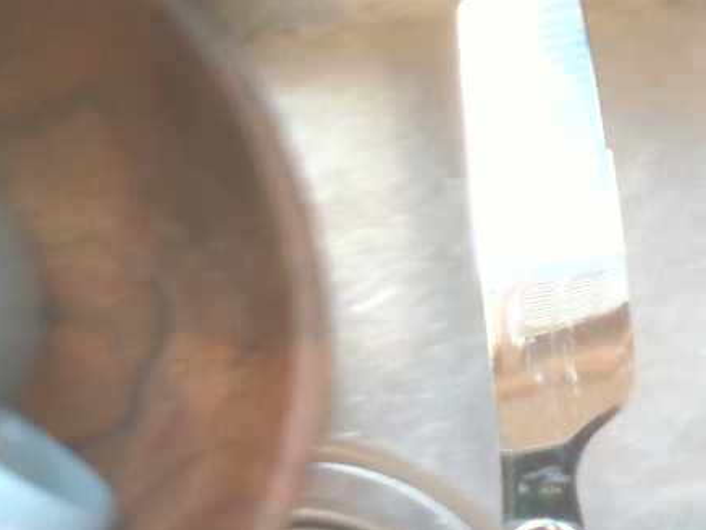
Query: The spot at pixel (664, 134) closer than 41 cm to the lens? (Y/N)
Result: Y
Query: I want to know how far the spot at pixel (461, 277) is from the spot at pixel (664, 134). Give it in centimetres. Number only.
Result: 6.3
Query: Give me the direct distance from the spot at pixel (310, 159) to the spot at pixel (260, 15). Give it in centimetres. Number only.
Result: 3.8
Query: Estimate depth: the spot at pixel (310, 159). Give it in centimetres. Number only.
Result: 24.5
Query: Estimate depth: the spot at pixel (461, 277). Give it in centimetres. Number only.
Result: 24.5
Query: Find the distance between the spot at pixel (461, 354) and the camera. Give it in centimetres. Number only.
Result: 24.3
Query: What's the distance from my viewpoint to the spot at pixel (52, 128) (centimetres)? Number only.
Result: 22.2
